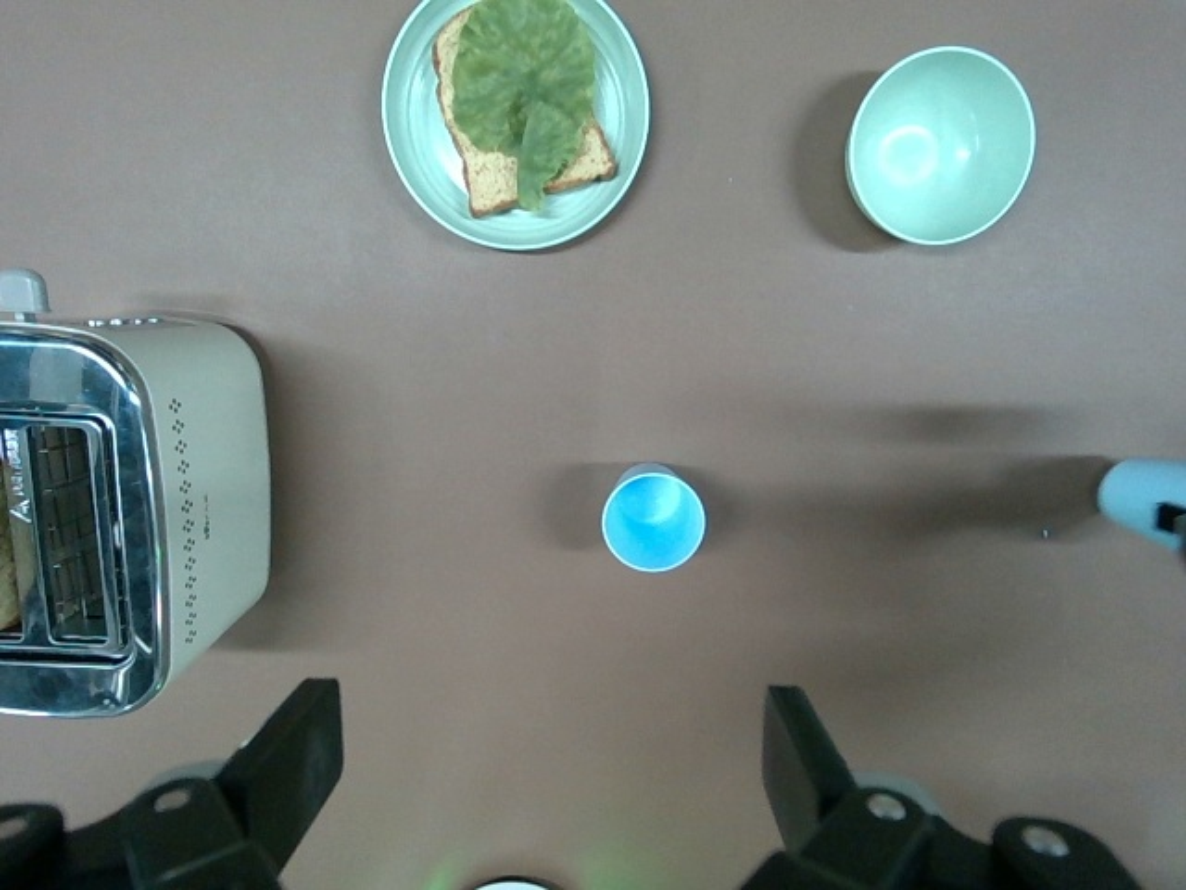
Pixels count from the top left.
If one person said the toaster is left of the blue cup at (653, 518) and another said the blue cup is left of the toaster, which claim would be right, the second claim or the first claim?
Answer: the first claim
Would nudging the blue cup leftward in the camera's view give it more room from the toaster?
Answer: no
Should someone behind the camera, looking the same way, grab the pale green bowl at (940, 139) with their right or left hand if they want to reach across their body?
Answer: left
